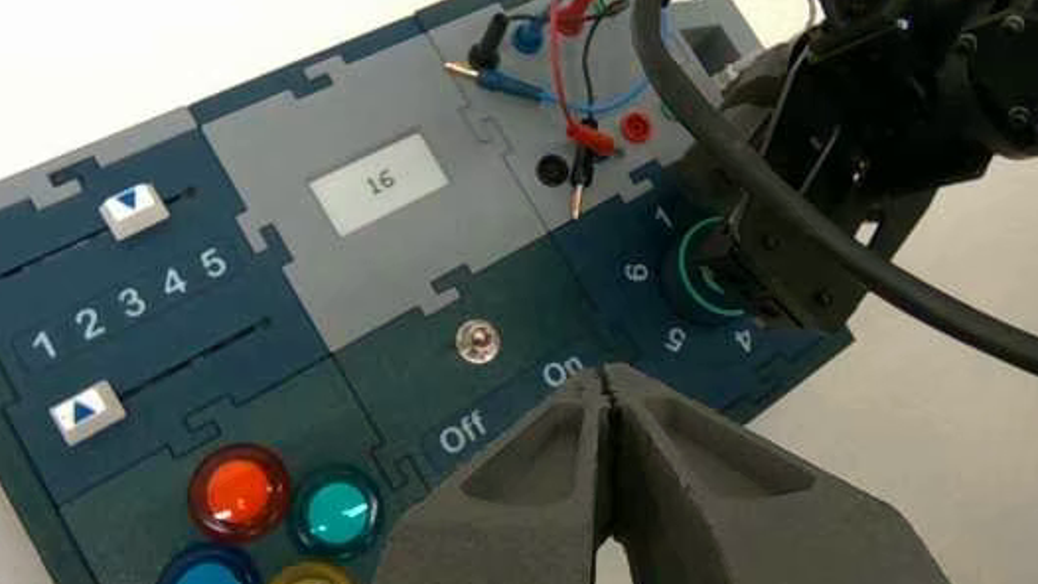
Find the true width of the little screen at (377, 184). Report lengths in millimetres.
26 mm

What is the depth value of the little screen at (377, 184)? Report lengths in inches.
13.3 in

